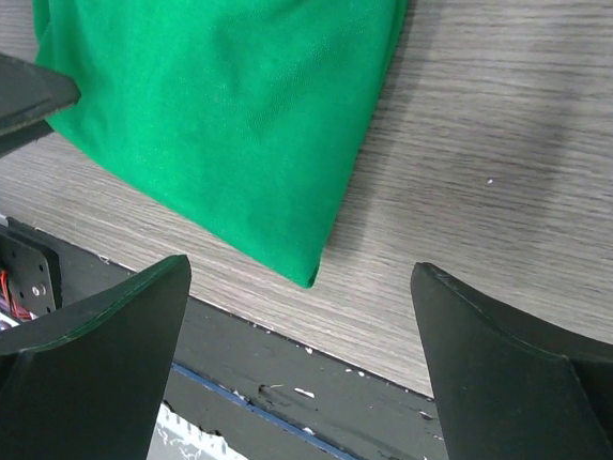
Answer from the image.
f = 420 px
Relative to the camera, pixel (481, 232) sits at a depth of 0.164 m.
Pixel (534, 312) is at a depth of 0.163 m.
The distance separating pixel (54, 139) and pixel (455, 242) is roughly 0.273 m.
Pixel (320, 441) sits 0.244 m from the camera.
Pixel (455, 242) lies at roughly 0.170 m from the camera.
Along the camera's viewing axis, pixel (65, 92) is 0.197 m out.
